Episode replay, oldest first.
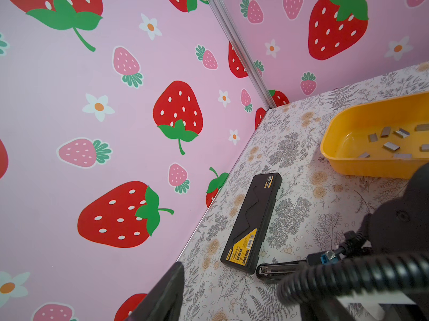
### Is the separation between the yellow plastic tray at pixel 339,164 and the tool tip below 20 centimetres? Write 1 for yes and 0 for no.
0

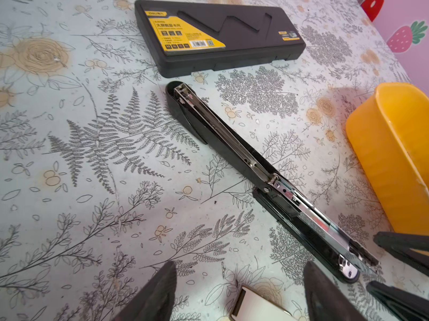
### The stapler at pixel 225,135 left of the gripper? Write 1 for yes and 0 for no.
1

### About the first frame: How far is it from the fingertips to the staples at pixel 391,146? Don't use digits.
Forty-three centimetres.

